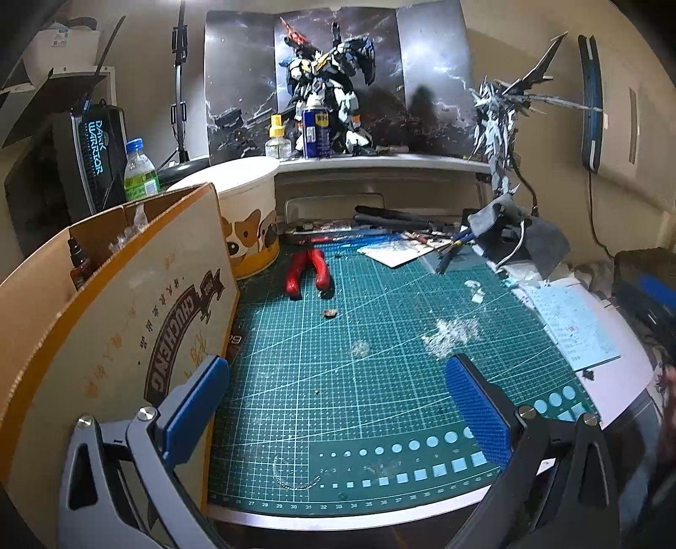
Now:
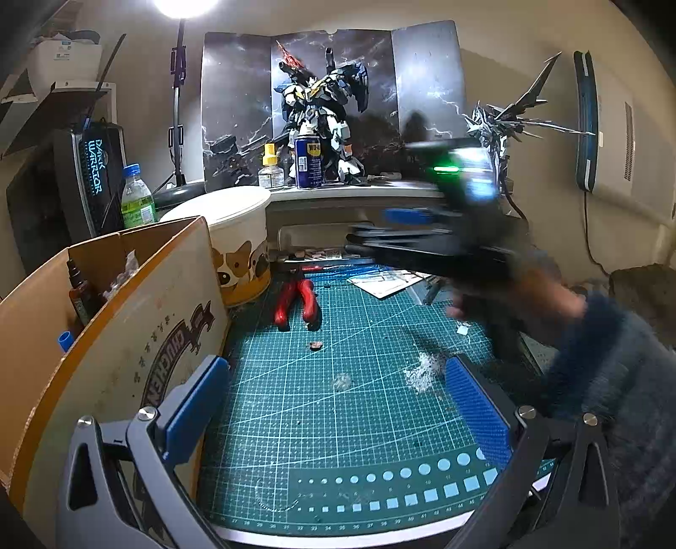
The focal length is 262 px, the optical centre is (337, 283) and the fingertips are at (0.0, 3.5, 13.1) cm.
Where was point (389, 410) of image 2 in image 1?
[411, 376]
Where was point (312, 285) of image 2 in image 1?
[323, 255]
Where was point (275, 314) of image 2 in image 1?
[286, 283]
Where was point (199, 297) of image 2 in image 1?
[208, 265]
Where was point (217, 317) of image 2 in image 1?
[227, 287]
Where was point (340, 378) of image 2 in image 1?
[358, 345]
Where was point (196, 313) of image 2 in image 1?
[205, 280]
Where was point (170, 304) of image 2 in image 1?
[178, 267]
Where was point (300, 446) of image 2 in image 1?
[319, 417]
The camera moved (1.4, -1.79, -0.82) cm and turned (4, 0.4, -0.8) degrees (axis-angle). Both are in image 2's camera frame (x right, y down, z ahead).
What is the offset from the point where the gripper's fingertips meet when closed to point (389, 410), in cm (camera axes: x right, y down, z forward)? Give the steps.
In image 1: (411, 376)
Lens distortion: large, but it has little effect on this depth
Without the rotation = (411, 376) rotated by (-4, -0.4, 0.8) degrees = (410, 398)
Shift in x = 410 - 389 = 21 px
Pixels from centre = 410 - 337 = 73 px
Depth = (focal length × move right - pixels from centre × move ahead) / shift = (262 × 1.4 - 73 × (-0.82)) / 21 = (366.8 - (-59.86)) / 21 = 426.66 / 21 = 20.3 cm
Right of the camera ≈ 4.5 cm
Down from the camera ≈ 11.0 cm
From the fingertips = (right, down, depth) - fingertips = (4.5, 11.0, 20.3) - (0.0, 3.5, 13.1) = (4.5, 7.5, 7.2) cm
Between the fingers? no
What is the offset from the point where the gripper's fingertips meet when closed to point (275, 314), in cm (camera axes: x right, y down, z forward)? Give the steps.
In image 1: (286, 283)
Lens distortion: too large to triangulate
Depth by eye ≈ 32.3 cm
Right of the camera ≈ -7.8 cm
Down from the camera ≈ 4.0 cm
From the fingertips = (right, down, depth) - fingertips = (-7.8, 4.0, 32.3) - (0.0, 3.5, 13.1) = (-7.8, 0.5, 19.2) cm
Between the fingers? no
